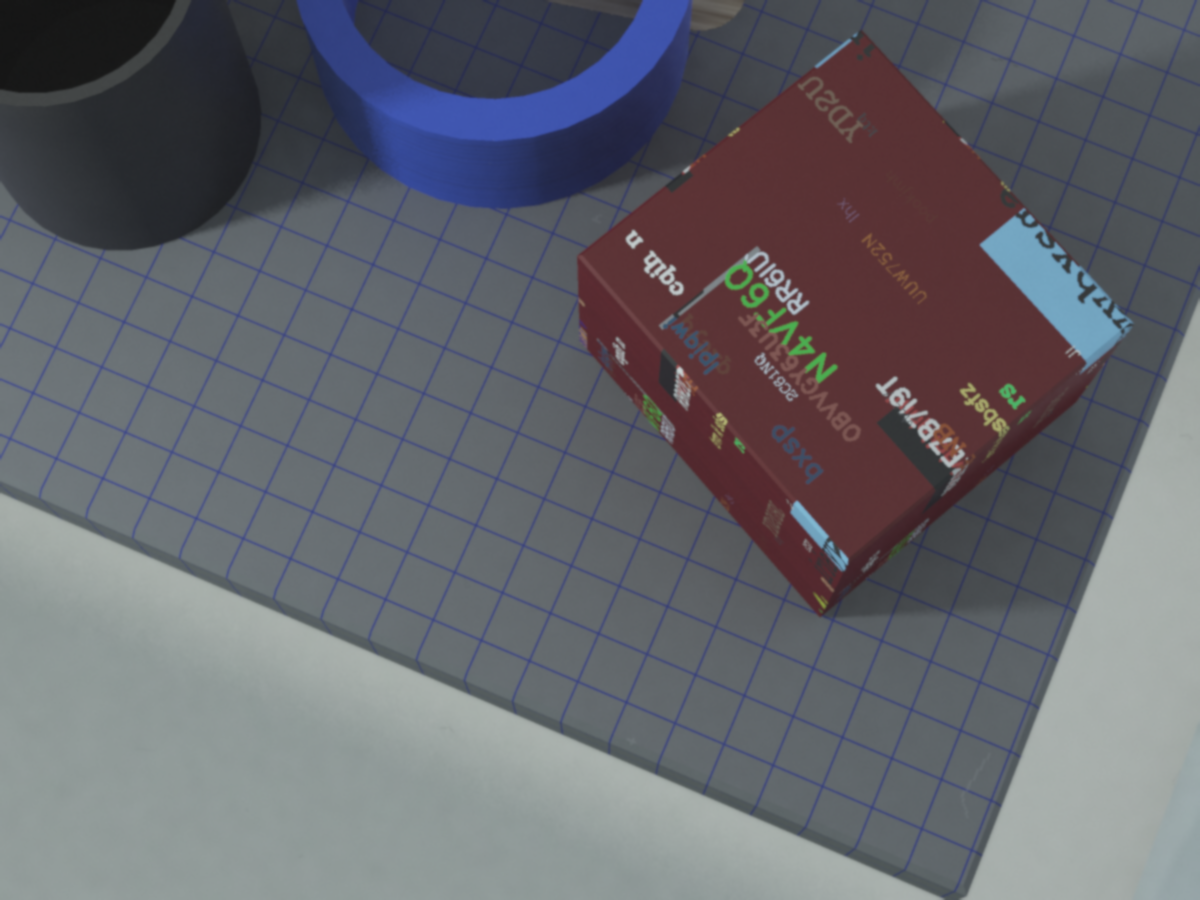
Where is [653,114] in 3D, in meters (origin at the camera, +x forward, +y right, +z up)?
(0.608, 0.013, 0.083)

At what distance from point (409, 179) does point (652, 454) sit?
92mm

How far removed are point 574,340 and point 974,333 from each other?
0.375 ft

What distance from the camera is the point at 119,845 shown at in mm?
1303

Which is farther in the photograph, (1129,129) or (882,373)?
(1129,129)

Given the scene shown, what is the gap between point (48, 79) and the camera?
62.2cm

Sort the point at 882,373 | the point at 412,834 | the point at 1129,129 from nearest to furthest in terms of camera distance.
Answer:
the point at 882,373 < the point at 1129,129 < the point at 412,834

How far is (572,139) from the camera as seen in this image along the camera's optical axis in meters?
0.581

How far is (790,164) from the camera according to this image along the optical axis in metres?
0.548

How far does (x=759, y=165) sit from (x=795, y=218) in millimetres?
15

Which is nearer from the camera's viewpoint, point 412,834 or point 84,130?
point 84,130

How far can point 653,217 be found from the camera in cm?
54.5

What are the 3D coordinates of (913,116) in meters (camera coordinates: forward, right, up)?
(0.550, 0.070, 0.075)

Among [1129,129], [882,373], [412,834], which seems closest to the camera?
[882,373]

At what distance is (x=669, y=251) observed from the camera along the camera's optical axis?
1.781 feet

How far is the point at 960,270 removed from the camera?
542 mm

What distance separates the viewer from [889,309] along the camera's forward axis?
540mm

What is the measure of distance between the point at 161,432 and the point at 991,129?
0.222 metres

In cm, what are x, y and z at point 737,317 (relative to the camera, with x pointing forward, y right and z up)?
(53.9, 3.0, 2.9)

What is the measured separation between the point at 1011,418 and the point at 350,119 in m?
0.181

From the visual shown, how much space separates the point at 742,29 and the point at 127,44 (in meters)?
0.157

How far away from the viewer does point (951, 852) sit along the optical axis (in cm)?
58.1
